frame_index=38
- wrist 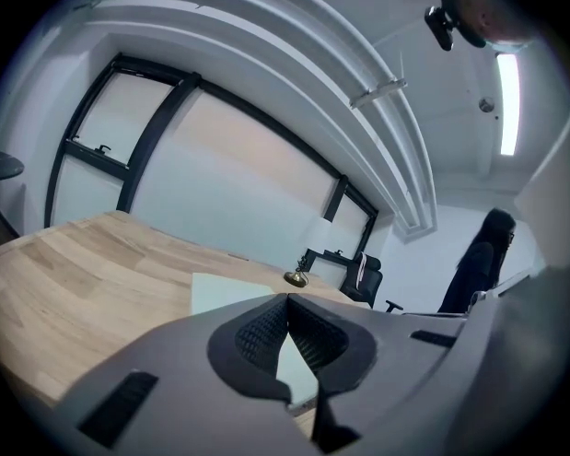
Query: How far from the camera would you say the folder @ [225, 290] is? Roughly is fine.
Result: 305mm
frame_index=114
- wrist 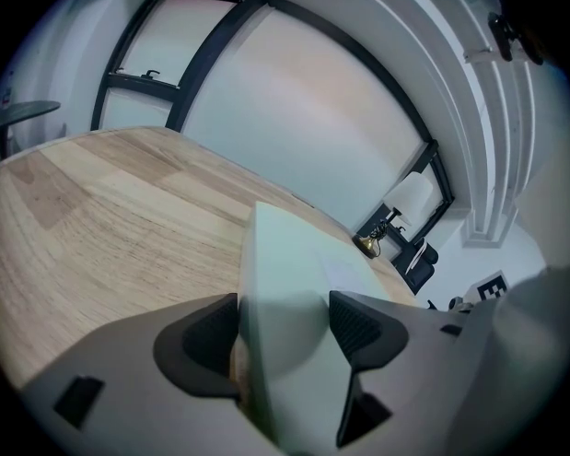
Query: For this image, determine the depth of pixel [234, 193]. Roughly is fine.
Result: 280mm
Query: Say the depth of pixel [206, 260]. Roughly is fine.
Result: 133mm
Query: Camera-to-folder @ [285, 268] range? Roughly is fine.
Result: 103mm
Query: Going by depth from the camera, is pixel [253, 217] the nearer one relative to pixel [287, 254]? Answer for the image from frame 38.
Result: yes
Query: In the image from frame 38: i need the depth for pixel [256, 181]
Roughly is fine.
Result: 1031mm
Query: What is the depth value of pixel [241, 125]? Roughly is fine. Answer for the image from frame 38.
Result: 889mm
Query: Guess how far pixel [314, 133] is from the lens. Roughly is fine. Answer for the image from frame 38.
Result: 935mm
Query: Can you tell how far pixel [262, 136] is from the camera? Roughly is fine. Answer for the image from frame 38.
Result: 977mm
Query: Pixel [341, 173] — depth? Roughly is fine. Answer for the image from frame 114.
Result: 872mm
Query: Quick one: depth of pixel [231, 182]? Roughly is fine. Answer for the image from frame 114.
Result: 316mm
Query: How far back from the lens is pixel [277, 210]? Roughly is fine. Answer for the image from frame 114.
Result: 148mm
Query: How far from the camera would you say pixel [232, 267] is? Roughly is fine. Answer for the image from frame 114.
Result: 145mm
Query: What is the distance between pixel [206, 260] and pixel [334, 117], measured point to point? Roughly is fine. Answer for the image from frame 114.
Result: 965mm
